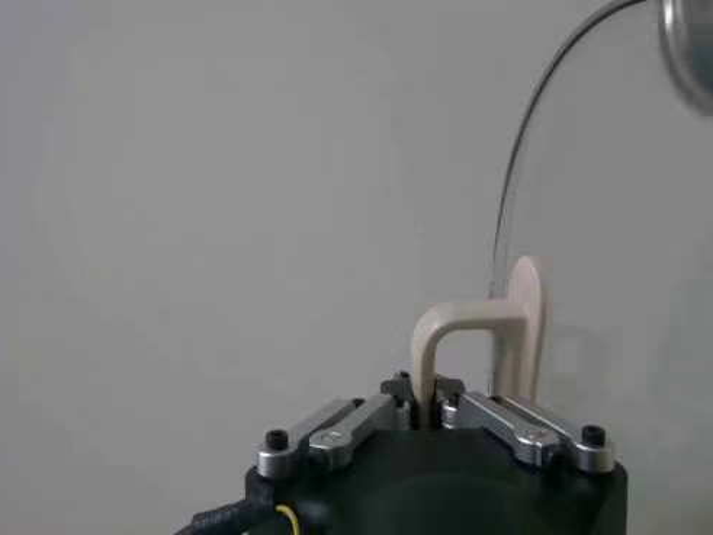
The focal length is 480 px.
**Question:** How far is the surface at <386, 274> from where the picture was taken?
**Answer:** The camera is 593 mm from the surface at <386, 274>.

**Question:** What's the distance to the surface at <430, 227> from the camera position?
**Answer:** The depth is 568 mm.

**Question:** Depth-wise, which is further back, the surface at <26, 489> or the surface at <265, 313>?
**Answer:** My answer is the surface at <26, 489>.

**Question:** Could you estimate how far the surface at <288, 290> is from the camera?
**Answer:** Roughly 629 mm.

